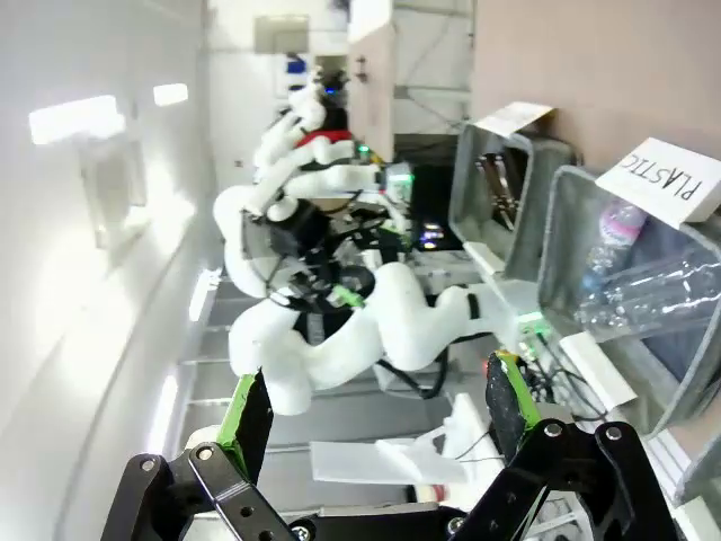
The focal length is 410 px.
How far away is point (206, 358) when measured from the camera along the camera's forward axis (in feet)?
11.887

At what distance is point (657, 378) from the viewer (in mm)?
396

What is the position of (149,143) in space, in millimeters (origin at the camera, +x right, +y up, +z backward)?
(-1799, 1156, -3060)

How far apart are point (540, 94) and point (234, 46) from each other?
15.635ft

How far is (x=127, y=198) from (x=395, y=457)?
2706mm

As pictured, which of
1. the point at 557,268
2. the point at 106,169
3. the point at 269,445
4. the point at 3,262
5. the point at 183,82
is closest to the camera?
the point at 557,268

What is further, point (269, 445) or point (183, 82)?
point (183, 82)

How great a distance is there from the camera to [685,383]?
0.907ft

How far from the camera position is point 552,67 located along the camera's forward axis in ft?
1.836

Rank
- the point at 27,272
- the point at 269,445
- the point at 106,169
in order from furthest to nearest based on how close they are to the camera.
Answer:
the point at 269,445, the point at 106,169, the point at 27,272

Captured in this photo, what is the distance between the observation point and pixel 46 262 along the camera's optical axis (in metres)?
1.729

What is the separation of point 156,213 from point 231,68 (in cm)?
231.1

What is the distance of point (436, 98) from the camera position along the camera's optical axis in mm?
2222

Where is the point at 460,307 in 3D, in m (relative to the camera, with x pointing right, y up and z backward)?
(0.202, -0.056, -0.816)

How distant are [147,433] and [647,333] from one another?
10.485ft

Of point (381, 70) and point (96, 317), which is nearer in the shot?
point (381, 70)

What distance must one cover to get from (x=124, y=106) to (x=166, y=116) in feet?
2.813

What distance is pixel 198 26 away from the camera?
4025 millimetres

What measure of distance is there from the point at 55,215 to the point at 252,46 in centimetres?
350.0

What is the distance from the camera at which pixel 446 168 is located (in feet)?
5.807

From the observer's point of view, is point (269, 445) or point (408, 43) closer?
point (408, 43)

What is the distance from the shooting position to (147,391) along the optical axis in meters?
2.810

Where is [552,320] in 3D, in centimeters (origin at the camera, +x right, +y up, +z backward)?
(26.8, -5.7, -53.0)
